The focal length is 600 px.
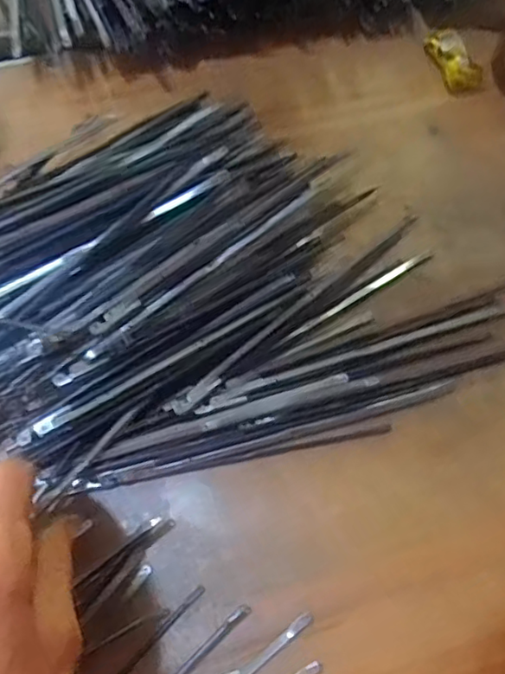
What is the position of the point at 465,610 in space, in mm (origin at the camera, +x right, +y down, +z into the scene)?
(103, 132, 267)

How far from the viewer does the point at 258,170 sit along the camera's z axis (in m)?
0.343

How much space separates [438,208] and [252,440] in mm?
189

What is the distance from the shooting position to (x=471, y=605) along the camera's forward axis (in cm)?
26.7

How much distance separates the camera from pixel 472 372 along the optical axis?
12.83 inches

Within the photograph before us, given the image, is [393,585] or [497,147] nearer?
[393,585]

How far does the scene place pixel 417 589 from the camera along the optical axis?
27.2 cm

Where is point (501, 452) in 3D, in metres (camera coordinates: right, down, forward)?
(0.133, 0.062, 0.305)

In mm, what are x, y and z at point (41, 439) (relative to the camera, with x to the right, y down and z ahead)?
(-98, 49, 282)

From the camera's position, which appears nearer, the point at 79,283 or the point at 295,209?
the point at 79,283

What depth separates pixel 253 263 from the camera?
331 millimetres

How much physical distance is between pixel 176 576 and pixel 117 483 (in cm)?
5.4

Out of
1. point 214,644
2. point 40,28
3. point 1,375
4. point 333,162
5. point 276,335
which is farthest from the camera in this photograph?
point 40,28

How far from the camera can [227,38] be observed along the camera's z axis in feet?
1.371

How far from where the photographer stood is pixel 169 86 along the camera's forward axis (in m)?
0.417

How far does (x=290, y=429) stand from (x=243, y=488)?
0.128 feet

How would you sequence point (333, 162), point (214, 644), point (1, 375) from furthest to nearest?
point (333, 162), point (1, 375), point (214, 644)

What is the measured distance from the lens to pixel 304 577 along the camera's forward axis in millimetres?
275

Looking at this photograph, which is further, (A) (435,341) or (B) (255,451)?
(A) (435,341)

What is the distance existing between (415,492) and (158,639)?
0.473ft

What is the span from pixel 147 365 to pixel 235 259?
0.075 m

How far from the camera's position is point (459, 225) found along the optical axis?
1.215ft

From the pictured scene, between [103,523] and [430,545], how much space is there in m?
0.162
